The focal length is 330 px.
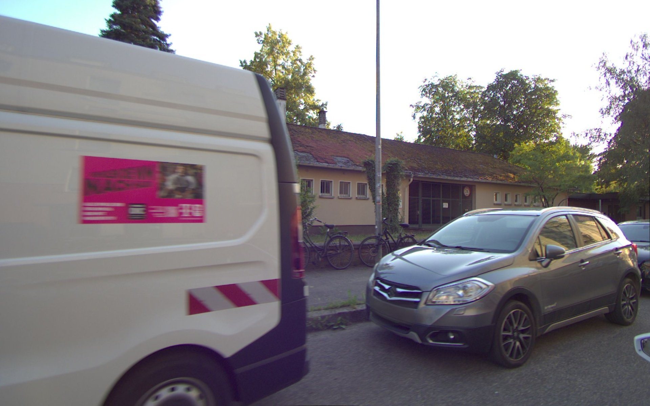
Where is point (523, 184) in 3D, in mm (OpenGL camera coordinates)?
(14652, 1498, -24964)

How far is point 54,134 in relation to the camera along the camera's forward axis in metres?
1.66

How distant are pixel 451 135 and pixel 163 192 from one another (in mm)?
40881

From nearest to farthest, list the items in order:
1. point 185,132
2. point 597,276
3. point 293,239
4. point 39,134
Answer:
point 39,134 → point 185,132 → point 293,239 → point 597,276

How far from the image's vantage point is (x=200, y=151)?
203 cm

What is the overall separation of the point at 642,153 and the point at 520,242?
79.8ft

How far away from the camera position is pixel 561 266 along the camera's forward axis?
3.73 metres

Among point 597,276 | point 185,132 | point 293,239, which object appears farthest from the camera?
point 597,276

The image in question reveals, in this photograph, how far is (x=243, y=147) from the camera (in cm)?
217

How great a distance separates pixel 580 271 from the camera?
4055mm

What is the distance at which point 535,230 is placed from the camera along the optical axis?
3.76 m

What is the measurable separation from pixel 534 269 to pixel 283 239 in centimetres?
283

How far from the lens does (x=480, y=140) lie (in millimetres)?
33436

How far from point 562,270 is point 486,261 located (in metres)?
1.17

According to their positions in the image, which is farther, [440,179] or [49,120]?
[440,179]

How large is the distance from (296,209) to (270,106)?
69 centimetres

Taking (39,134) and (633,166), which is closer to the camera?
(39,134)

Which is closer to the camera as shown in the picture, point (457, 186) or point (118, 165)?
point (118, 165)

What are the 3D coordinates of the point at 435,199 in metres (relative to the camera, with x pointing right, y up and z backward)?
(8.08, 0.43, -24.92)

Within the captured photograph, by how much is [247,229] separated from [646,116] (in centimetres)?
2716

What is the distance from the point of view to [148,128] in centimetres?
190

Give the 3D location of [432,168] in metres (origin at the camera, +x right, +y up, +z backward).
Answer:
(6.39, 2.19, -20.34)

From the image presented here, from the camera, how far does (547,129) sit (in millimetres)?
29665
